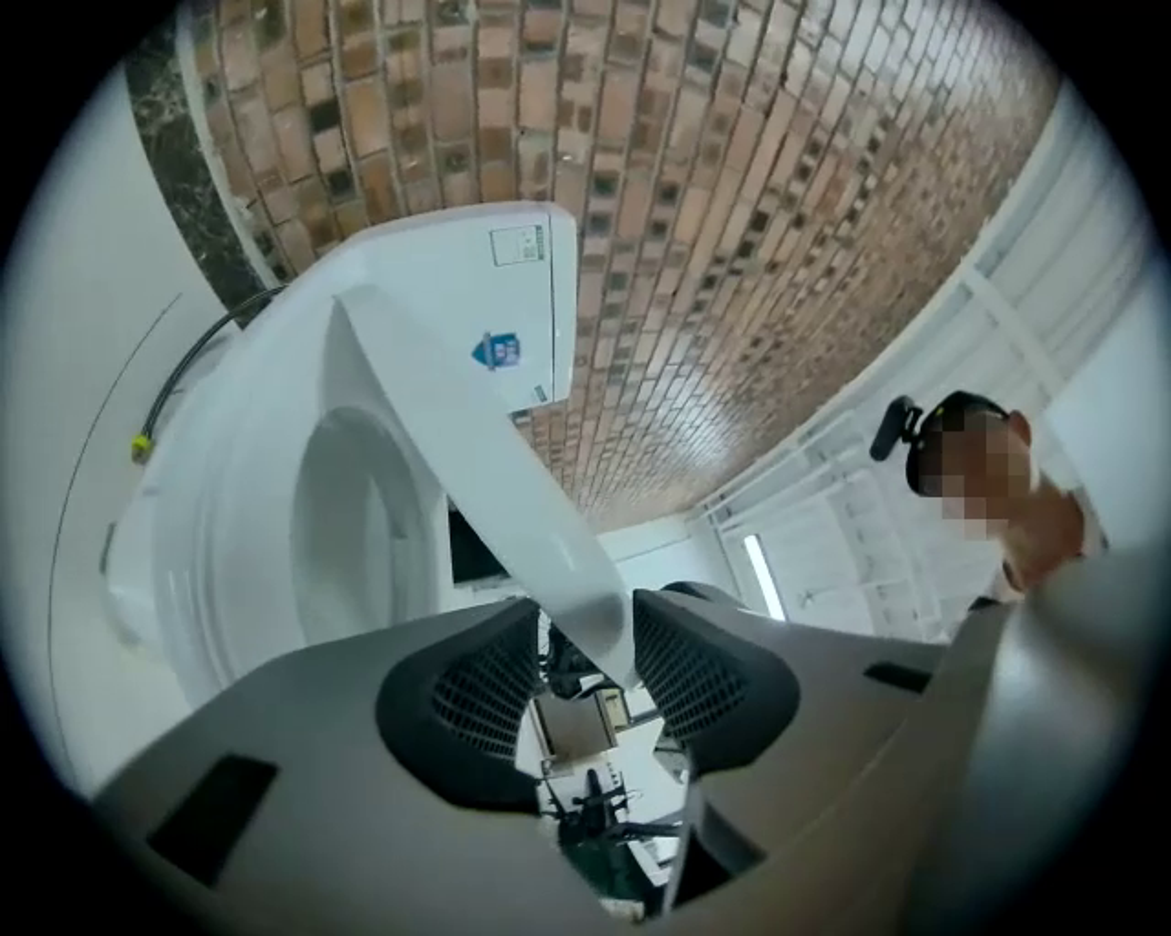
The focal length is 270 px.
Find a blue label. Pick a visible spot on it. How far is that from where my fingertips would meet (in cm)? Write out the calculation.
Where the fingertips would meet: pixel (608, 586), depth: about 11.0 cm
Blue label: pixel (494, 351), depth: about 39.7 cm
Forward = object depth - fingertip depth = 39.7 - 11.0 = 28.7 cm
Right of the fingertips: about -15.4 cm
Down from the fingertips: about -22.1 cm
Distance = sqrt(forward^2 + right^2 + down^2) = sqrt(28.7^2 + (-15.4)^2 + (-22.1)^2) = 39.4 cm
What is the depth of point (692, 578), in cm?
317.6
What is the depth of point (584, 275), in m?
0.513
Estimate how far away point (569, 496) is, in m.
1.737
